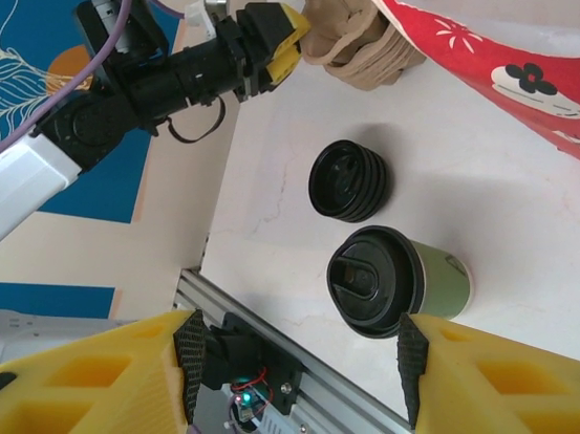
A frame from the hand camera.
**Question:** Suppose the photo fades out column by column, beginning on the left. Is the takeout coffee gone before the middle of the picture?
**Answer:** No.

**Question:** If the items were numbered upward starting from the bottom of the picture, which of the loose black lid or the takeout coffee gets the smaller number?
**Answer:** The takeout coffee.

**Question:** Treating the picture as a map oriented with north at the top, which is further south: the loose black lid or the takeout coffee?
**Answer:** The takeout coffee.

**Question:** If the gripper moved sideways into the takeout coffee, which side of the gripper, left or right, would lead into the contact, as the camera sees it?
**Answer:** Right.

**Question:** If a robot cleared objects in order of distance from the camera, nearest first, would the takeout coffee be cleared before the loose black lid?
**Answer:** Yes.

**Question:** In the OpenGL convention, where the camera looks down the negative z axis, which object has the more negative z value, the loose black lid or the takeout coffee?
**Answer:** The loose black lid.

